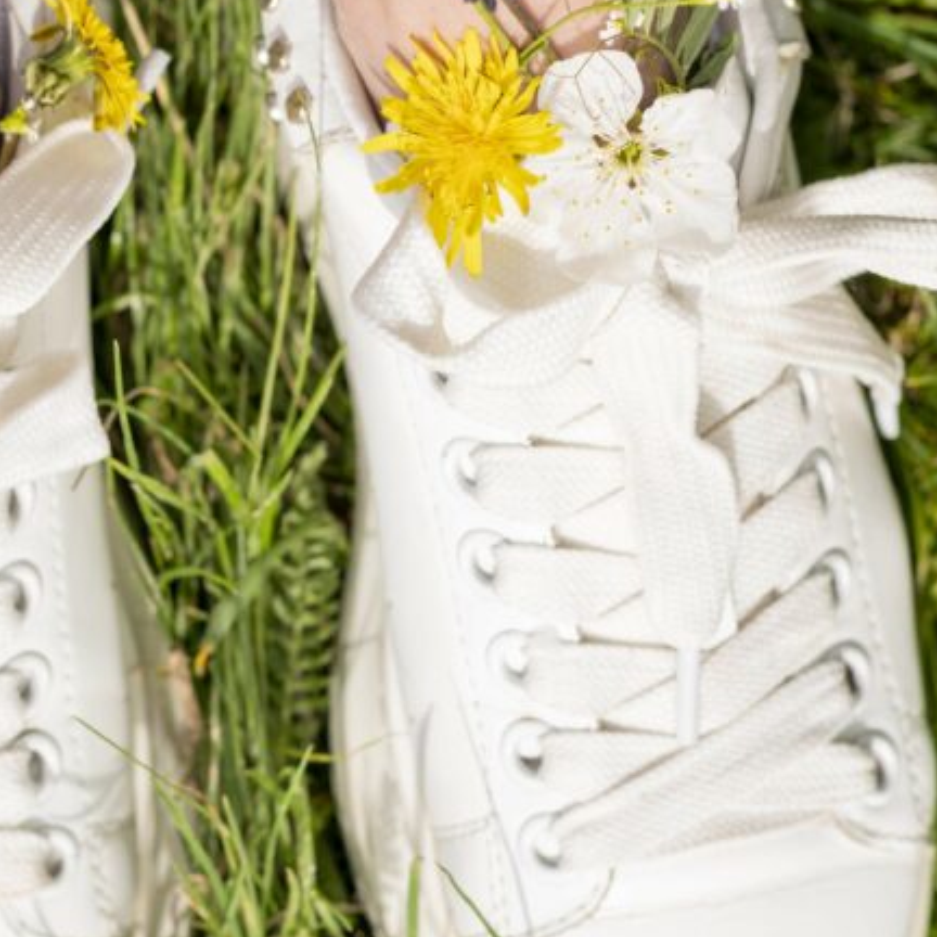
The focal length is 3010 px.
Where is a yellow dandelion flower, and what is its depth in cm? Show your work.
Location: (463, 135)
Endpoints: (465, 33), (471, 272)
Size in the image = √((471 − 465)² + (272 − 33)²) = 239 px
Real size ≈ 3.9 cm
Distance = focal length × real size / size in the image = 3010 × 3.9 / 239 = 49.1 cm
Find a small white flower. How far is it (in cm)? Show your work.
Location: (632, 170)
Endpoints: (584, 55), (669, 252)
Size in the image = √((669 − 584)² + (252 − 55)²) = 215 px
Real size ≈ 3.5 cm
Distance = focal length × real size / size in the image = 3010 × 3.5 / 215 = 49.0 cm
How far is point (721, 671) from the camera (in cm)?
52.9
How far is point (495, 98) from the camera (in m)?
0.48
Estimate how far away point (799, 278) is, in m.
0.51
